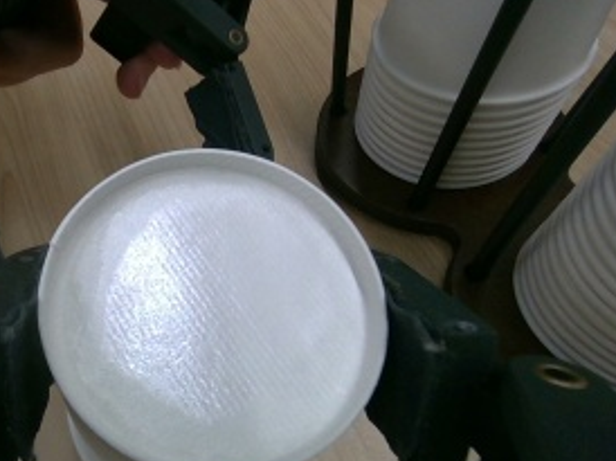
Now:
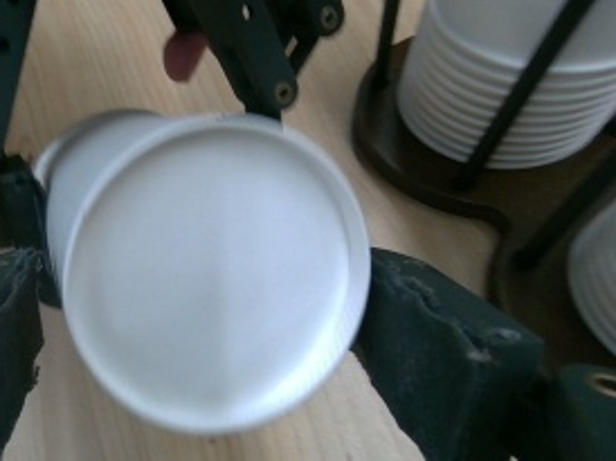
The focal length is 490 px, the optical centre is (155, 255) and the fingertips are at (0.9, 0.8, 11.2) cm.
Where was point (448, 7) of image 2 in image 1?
[389, 46]
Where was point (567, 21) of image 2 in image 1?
[487, 63]
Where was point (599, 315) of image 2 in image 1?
[541, 319]
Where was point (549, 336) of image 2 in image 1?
[501, 332]
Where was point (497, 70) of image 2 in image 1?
[436, 103]
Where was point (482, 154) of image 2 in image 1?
[430, 175]
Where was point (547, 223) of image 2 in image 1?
[491, 237]
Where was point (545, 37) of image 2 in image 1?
[470, 76]
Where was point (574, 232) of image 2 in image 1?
[516, 245]
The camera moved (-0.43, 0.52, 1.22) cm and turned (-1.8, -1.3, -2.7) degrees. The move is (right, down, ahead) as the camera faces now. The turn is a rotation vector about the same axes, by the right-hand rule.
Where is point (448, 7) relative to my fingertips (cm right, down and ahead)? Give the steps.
Match in image 1: (389, 46)
Lens distortion: small
With the camera's turn undone = (389, 46) rotated by (1.8, 1.3, 2.7) degrees = (416, 37)
Disparity in x = 416 − 448 = -32 px
Pixels from centre = 416 − 155 = 261 px
Depth = (focal length × move right − pixels from centre × move ahead) / disparity = (490 × (-0.43) − 261 × 1.22) / (-32) = (-210.7 − 318.42) / (-32) = -529.12 / (-32) = 16.5 cm
Right of the camera = (x − centre x) × depth / focal length = (448 − 155) × 16.5 / 490 = 9.9 cm
Down from the camera = (y − centre y) × depth / focal length = (7 − 255) × 16.5 / 490 = -8.4 cm
From the fingertips = (right, down, depth) − fingertips = (9.9, -8.4, 16.5) − (0.9, 0.8, 11.2) = (9.0, -9.2, 5.3) cm
Between the fingers? no
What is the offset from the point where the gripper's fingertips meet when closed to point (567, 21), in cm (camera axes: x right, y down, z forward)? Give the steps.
Match in image 1: (487, 63)
Lens distortion: small
With the camera's turn undone = (487, 63) rotated by (1.8, 1.3, 2.7) degrees = (517, 58)
Disparity in x = 517 − 567 = -50 px
Pixels from centre = 517 − 155 = 362 px
Depth = (focal length × move right − pixels from centre × move ahead) / disparity = (490 × (-0.43) − 362 × 1.22) / (-50) = (-210.7 − 441.64) / (-50) = -652.34 / (-50) = 13.0 cm
Right of the camera = (x − centre x) × depth / focal length = (567 − 155) × 13.0 / 490 = 10.9 cm
Down from the camera = (y − centre y) × depth / focal length = (21 − 255) × 13.0 / 490 = -6.2 cm
From the fingertips = (right, down, depth) − fingertips = (10.9, -6.2, 13.0) − (0.9, 0.8, 11.2) = (10.0, -7.0, 1.8) cm
Between the fingers? no
